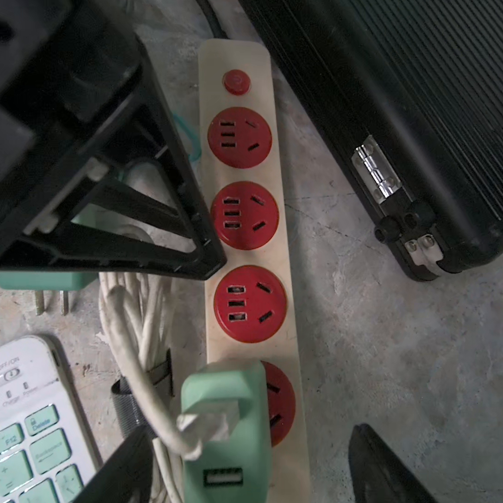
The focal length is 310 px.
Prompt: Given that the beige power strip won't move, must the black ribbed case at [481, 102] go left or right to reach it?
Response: Left.

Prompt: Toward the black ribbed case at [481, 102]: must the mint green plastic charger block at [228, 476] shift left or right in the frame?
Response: Right.

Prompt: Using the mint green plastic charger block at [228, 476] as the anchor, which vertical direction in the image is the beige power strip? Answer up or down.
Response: Up.

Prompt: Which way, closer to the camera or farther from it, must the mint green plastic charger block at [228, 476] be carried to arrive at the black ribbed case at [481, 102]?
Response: Farther.

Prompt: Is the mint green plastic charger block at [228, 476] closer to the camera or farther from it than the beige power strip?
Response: Closer.

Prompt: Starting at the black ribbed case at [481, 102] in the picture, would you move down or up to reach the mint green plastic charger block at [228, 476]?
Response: Down.

